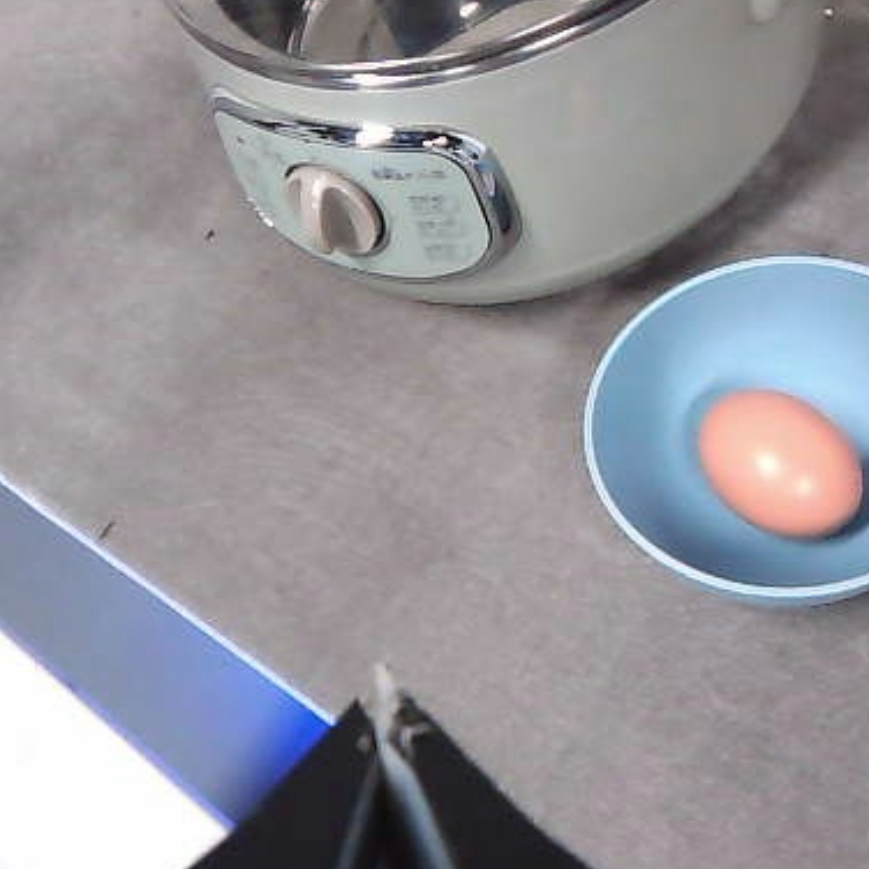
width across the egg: 57 mm.
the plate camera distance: 366 mm.
